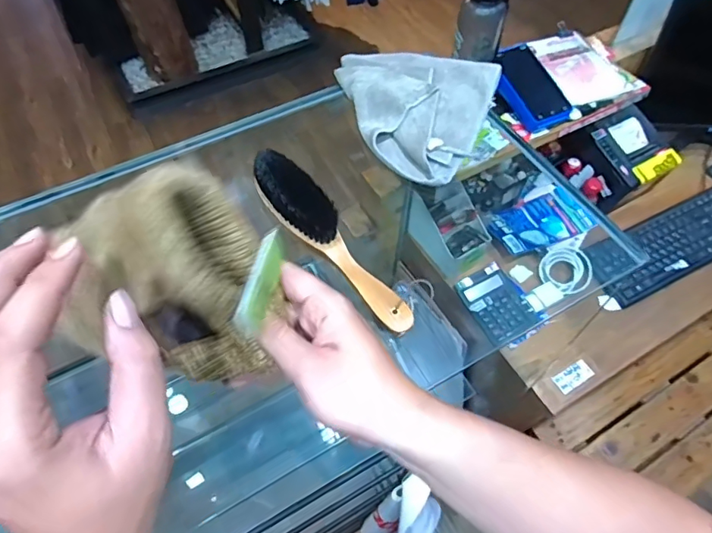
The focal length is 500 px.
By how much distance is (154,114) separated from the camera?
8.251 feet

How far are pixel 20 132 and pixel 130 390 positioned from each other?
2.76 meters

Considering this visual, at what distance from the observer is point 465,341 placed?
99.6 cm

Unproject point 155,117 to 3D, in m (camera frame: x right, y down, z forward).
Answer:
(-1.002, -0.746, 2.517)

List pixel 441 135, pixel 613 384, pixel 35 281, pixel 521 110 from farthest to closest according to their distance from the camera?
1. pixel 613 384
2. pixel 521 110
3. pixel 441 135
4. pixel 35 281

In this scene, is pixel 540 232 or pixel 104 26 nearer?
pixel 540 232

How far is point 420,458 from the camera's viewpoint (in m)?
0.34

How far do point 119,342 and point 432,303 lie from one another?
33.69 inches

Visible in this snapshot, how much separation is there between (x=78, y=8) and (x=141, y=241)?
8.837 feet

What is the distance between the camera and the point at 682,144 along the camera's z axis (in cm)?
122.0

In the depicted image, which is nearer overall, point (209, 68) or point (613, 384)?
point (613, 384)

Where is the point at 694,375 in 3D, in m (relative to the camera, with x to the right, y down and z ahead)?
(0.809, 0.262, 1.201)

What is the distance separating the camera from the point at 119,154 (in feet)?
7.97

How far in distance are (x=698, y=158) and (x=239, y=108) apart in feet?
6.84

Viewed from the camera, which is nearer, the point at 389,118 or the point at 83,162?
the point at 389,118

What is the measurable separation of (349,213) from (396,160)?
422mm

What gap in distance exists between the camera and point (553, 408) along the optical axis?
2.825 ft

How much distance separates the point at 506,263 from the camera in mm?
1022

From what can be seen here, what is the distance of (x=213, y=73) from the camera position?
2640mm

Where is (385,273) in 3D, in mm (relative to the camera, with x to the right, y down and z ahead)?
(68, 17, 1155)

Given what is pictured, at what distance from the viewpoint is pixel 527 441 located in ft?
1.19

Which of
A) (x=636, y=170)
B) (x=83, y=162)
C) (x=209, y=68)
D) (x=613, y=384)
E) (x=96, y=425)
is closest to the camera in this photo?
(x=96, y=425)

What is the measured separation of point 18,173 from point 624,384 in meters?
2.48
